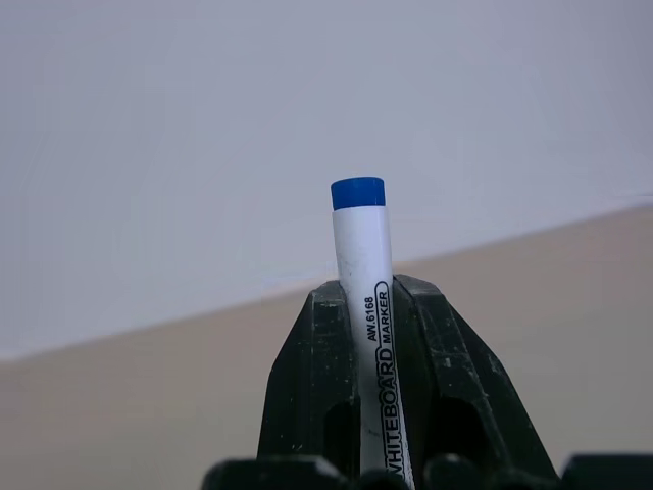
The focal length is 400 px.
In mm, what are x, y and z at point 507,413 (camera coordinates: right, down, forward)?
(27, 25, 60)

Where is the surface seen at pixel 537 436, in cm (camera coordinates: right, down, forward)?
(3.1, 2.8, 5.9)

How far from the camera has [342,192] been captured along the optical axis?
0.309 ft

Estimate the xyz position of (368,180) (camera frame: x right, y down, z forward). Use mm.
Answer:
(10, -16, 94)

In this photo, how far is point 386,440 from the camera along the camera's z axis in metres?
0.086

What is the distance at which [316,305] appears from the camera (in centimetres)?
8.0

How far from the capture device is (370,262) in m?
0.091

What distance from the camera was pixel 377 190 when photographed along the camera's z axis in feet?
0.309

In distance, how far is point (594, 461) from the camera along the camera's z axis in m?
0.049

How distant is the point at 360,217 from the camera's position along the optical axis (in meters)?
0.092

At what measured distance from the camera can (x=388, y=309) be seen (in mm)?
90

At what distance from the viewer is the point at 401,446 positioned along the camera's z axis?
0.086 m
